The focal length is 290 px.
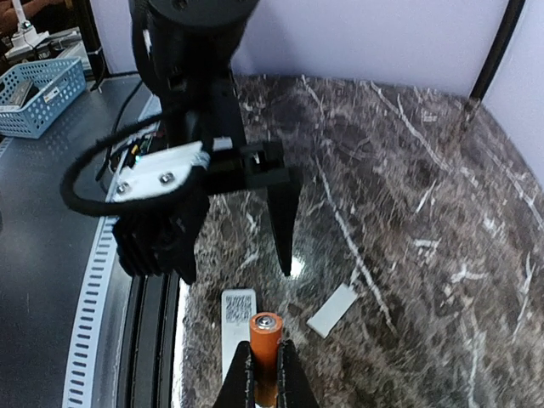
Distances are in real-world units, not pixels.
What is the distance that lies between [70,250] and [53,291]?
61 millimetres

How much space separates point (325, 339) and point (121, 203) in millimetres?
252

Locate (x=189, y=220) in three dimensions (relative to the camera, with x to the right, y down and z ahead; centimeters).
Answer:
(-3.3, 0.7, 12.8)

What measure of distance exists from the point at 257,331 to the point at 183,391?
0.23 m

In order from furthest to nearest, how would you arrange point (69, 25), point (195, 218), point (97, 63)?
point (69, 25) > point (97, 63) > point (195, 218)

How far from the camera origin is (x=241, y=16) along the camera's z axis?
0.11 meters

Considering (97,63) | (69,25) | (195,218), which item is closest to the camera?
(195,218)

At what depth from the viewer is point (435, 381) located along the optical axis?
0.799ft

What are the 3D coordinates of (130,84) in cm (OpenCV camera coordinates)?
(-30.1, -27.0, 57.1)

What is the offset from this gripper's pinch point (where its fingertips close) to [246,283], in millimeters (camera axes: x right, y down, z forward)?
(-20, 36, 224)

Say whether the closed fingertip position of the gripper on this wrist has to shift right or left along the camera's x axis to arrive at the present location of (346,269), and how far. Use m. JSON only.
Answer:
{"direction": "right", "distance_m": 0.097}

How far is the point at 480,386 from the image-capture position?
231mm

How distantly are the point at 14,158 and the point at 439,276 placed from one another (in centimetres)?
76.2

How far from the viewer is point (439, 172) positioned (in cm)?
43.4

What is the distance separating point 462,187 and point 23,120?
82.2 centimetres

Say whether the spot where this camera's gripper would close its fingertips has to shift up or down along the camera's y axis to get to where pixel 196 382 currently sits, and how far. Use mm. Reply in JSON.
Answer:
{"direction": "down", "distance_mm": 126}

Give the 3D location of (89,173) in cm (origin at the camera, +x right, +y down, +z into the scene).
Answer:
(-27.8, -4.9, 40.7)

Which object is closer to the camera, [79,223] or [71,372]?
[71,372]

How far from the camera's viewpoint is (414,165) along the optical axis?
0.44m

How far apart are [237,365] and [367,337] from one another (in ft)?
0.84

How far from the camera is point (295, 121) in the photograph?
0.49 meters

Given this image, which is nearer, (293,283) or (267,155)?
(267,155)

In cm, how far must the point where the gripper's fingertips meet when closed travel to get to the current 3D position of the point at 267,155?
11.7

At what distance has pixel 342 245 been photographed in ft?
1.15

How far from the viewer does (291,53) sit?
0.60m

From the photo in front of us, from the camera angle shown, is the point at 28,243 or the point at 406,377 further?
the point at 28,243

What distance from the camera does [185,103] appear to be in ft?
0.58
